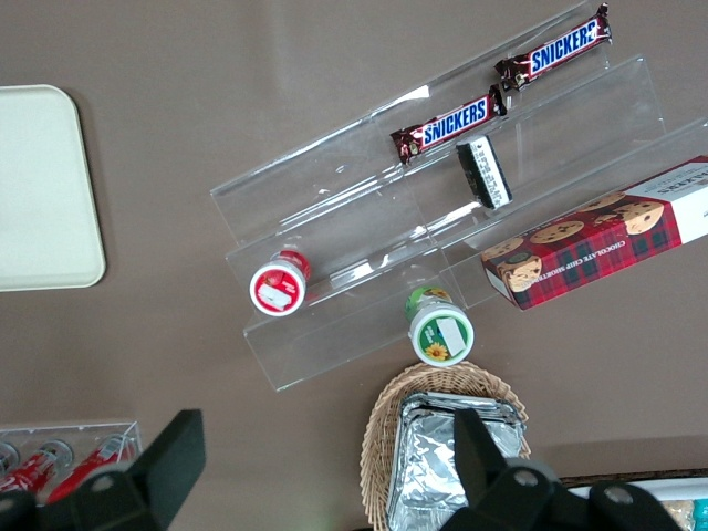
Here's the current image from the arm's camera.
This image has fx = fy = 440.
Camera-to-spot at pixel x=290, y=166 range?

Around 0.548 m.

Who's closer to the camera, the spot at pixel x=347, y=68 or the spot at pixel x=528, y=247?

The spot at pixel x=528, y=247.

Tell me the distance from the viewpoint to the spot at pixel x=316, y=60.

Around 0.529 m.

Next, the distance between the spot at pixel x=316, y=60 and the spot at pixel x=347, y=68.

Around 0.038 m.

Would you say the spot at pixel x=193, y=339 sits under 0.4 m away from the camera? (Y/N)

N.

